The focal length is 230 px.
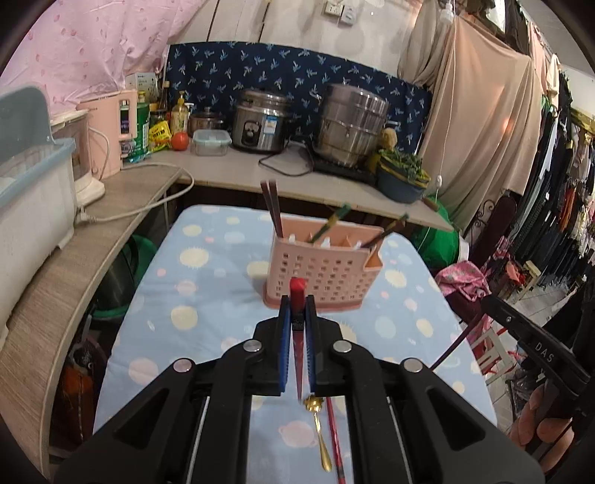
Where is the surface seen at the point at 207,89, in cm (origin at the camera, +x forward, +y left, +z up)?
(91.9, 46.3, 78.5)

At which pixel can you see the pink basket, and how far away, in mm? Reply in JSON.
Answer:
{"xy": [324, 272], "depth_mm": 334}

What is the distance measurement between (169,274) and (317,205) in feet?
1.65

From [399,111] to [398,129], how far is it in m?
0.11

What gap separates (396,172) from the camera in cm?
77.7

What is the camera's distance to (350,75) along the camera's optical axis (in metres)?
0.91

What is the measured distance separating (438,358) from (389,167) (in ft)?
2.28

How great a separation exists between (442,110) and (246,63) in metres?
1.03

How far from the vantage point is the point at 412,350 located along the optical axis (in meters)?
0.35

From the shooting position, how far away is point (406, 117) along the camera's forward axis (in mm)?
988

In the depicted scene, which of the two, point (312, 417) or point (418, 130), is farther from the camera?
point (418, 130)

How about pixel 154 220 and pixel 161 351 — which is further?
pixel 154 220

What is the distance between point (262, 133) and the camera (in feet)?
2.70

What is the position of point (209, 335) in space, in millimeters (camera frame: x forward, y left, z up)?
(308, 133, -142)

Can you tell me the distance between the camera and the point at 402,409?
0.162 feet

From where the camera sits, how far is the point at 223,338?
0.31 metres

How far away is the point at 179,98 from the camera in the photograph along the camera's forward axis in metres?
0.78

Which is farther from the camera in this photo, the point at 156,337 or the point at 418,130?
the point at 418,130
